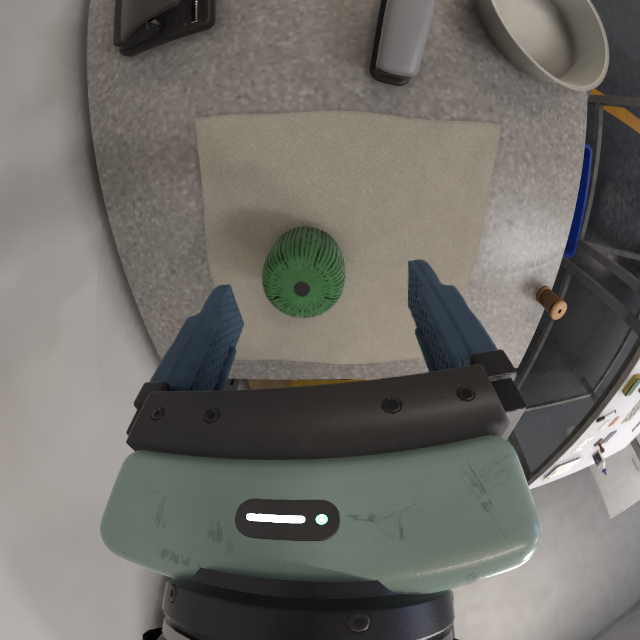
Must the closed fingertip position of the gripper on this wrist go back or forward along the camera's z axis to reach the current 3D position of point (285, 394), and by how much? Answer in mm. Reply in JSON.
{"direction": "back", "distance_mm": 85}

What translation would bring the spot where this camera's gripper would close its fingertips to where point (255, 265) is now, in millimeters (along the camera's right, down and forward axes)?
(-71, -45, 149)

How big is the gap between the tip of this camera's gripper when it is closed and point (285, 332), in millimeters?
208

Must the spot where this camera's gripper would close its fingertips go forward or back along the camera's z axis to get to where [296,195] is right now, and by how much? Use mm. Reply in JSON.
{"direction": "forward", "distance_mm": 105}

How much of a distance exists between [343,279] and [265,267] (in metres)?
0.068

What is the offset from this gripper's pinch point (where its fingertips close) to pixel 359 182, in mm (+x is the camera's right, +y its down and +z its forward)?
(37, -117, 96)

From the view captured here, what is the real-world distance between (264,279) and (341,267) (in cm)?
6.6

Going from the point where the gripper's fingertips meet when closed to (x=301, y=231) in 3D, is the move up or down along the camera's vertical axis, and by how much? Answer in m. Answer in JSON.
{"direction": "up", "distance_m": 0.065}

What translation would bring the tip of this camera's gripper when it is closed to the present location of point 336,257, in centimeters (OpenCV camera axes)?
(1.4, -3.9, 8.4)

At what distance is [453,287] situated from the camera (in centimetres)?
11.2

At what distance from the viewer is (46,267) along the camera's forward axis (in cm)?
18.8

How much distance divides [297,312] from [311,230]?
76mm

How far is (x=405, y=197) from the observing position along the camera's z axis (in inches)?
10.03

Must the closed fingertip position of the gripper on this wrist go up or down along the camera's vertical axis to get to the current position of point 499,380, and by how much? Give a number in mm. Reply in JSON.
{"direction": "down", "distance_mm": 32}

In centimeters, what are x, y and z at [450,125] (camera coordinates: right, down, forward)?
(12.4, -18.5, 20.7)

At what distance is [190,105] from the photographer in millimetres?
200

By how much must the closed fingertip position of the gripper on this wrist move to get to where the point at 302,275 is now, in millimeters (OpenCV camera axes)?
(-14, -22, 77)

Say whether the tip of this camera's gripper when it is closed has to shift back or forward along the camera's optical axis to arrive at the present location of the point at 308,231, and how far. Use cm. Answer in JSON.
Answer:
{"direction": "forward", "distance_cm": 9.7}

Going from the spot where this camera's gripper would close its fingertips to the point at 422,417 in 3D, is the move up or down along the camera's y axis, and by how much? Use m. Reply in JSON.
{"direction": "down", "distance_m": 0.035}

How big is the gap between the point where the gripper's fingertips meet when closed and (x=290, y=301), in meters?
0.095
